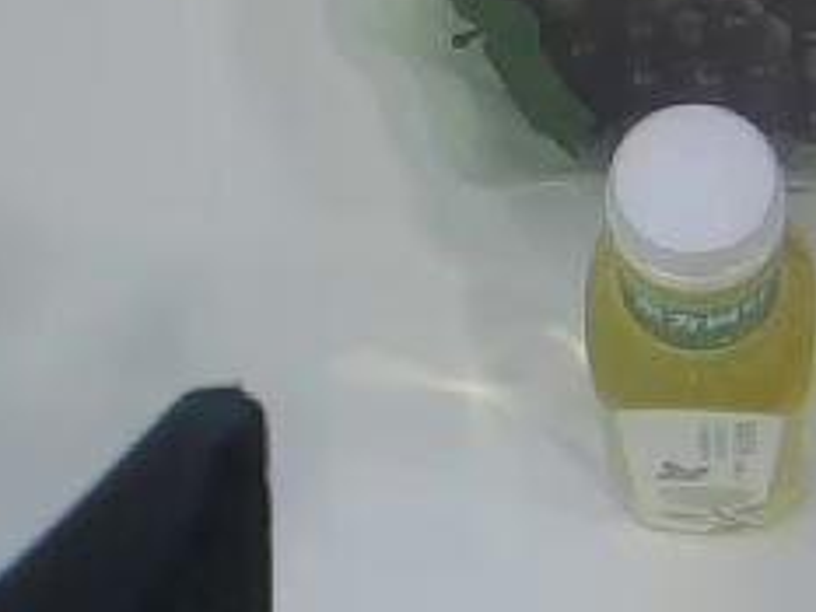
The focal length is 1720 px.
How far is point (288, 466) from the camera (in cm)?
57.6
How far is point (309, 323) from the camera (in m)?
0.601
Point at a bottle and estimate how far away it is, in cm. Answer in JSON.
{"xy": [698, 288], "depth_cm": 39.4}
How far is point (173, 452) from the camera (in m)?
0.105
